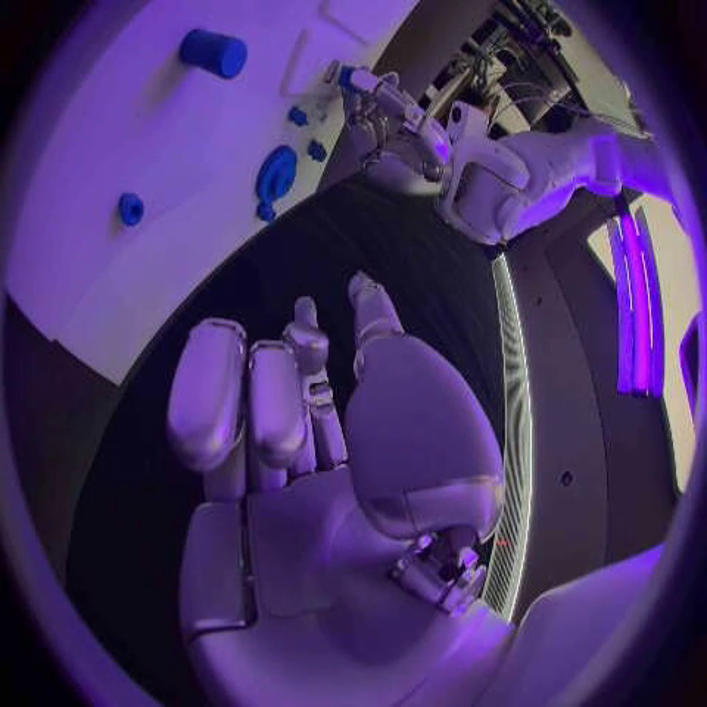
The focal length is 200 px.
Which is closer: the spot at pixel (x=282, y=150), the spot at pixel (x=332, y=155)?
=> The spot at pixel (x=282, y=150).
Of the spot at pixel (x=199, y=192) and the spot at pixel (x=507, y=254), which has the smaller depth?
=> The spot at pixel (x=199, y=192).
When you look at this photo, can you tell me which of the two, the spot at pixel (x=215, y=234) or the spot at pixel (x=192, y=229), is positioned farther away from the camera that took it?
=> The spot at pixel (x=215, y=234).
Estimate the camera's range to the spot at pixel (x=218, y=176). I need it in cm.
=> 12.2 cm.
